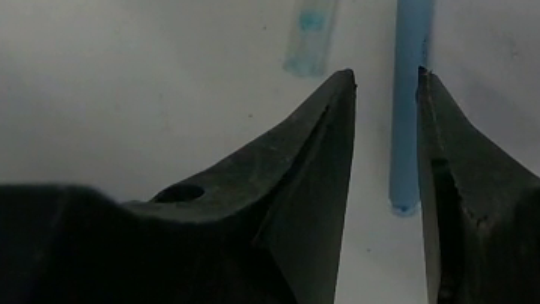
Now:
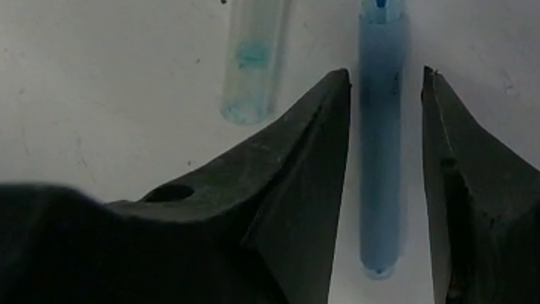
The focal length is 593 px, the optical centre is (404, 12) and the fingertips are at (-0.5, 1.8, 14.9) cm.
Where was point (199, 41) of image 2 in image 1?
[269, 10]
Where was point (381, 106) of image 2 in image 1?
[411, 64]
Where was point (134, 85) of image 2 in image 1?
[213, 46]
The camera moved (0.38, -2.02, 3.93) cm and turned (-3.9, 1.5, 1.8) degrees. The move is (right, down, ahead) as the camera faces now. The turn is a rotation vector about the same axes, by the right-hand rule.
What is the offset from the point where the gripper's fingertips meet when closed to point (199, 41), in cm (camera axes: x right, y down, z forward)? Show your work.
Match in image 1: (269, 10)
Lens distortion: small
Without the rotation = (269, 10) rotated by (3.9, -1.5, -1.8) degrees = (252, -26)
Parallax in y = -26 - 41 = -67 px
Pixels from centre = -26 - 12 = -38 px
Depth = (focal length · move down - pixels from centre · move ahead) / parallax = (593 · (-2.02) - (-38) · 3.93) / (-67) = (-1197.86 - (-149.34)) / (-67) = -1048.52 / (-67) = 15.6 cm
Right of the camera = (x - centre x) · depth / focal length = (199 - 404) · 15.6 / 593 = -5.4 cm
Down from the camera = (y - centre y) · depth / focal length = (41 - 12) · 15.6 / 593 = 0.8 cm
Offset = (right, down, depth) - fingertips = (-5.4, 0.8, 15.6) - (-0.5, 1.8, 14.9) = (-4.9, -1.0, 0.7) cm
Would the fingertips close on that exact spot? maybe
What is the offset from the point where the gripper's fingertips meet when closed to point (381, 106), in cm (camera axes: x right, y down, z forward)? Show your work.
Match in image 1: (411, 64)
Lens distortion: small
Without the rotation = (411, 64) rotated by (3.9, -1.5, -1.8) degrees = (396, 24)
Parallax in y = 24 - 106 = -82 px
Pixels from centre = 24 - 12 = 12 px
Depth = (focal length · move down - pixels from centre · move ahead) / parallax = (593 · (-2.02) - 12 · 3.93) / (-82) = (-1197.86 - 47.16) / (-82) = -1245.02 / (-82) = 15.2 cm
Right of the camera = (x - centre x) · depth / focal length = (381 - 404) · 15.2 / 593 = -0.6 cm
Down from the camera = (y - centre y) · depth / focal length = (106 - 12) · 15.2 / 593 = 2.4 cm
Offset = (right, down, depth) - fingertips = (-0.6, 2.4, 15.2) - (-0.5, 1.8, 14.9) = (-0.1, 0.6, 0.3) cm
Would the fingertips close on that exact spot? yes
